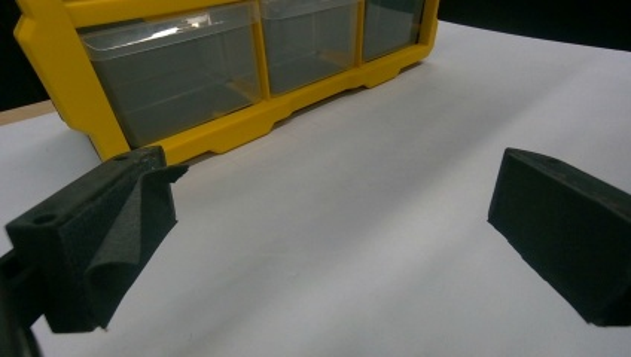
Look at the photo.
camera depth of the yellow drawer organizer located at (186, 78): 22.8 centimetres
